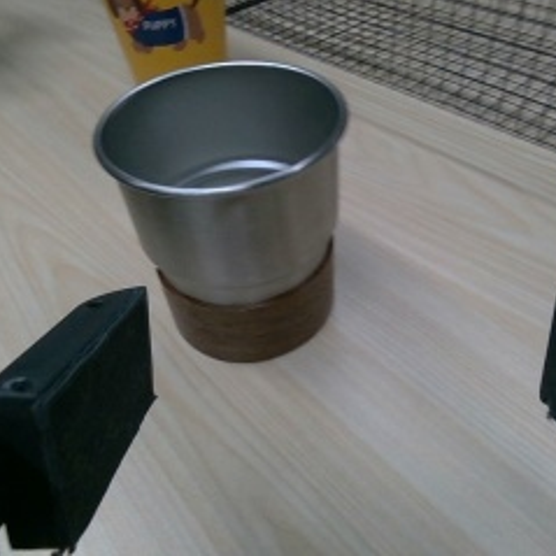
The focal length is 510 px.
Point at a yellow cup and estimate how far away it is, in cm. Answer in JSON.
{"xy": [168, 29], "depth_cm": 28.2}
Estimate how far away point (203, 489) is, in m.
0.162
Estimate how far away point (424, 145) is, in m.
0.288
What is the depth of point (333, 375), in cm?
18.8
